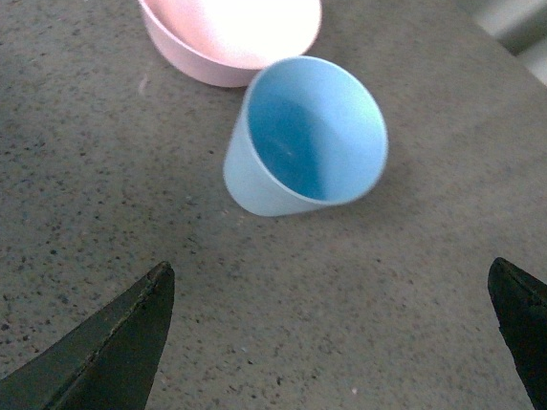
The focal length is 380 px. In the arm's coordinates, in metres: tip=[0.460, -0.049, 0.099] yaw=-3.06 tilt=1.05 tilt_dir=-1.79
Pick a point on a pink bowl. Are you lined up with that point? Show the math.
Pink bowl: pixel (227, 13)
Where the gripper would land if it went straight down: (196, 319)
Gap right in the image ~ -0.011 m, ignoring height (the point only appears right of the landing spot because of the viewpoint)
Gap up in the image ~ 0.208 m
Image right, in the arm's axes = (cos(yaw), sin(yaw)) = (cos(-3.06), sin(-3.06)) = (-0.997, -0.082)
Image up, in the arm's axes = (-sin(yaw), cos(yaw)) = (0.082, -0.997)
Move = gap right * image right + gap up * image up = -0.011 * (-0.997, -0.082) + 0.208 * (0.082, -0.997) = (0.028, -0.206) m
Goal = tip + move = (0.460, -0.049) + (0.028, -0.206) = (0.488, -0.255) m
Length of the move = sqrt(0.028**2 + (-0.206)**2) = 0.208 m
Lined up (within 0.02 m)? 0.208 >= 0.02, so no
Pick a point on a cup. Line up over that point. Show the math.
Cup: pixel (305, 125)
Where the gripper would land if it went straight down: (196, 319)
Gap right in the image ~ 0.039 m
Gap up in the image ~ 0.110 m
Image right, in the arm's axes = (cos(yaw), sin(yaw)) = (cos(-3.06), sin(-3.06)) = (-0.997, -0.082)
Image up, in the arm's axes = (-sin(yaw), cos(yaw)) = (0.082, -0.997)
Move = gap right * image right + gap up * image up = 0.039 * (-0.997, -0.082) + 0.110 * (0.082, -0.997) = (-0.030, -0.113) m
Goal = tip + move = (0.460, -0.049) + (-0.030, -0.113) = (0.430, -0.162) m
Length of the move = sqrt((-0.030)**2 + (-0.113)**2) = 0.117 m
Lined up before the move (within 0.02 m)? 0.117 >= 0.02, so no
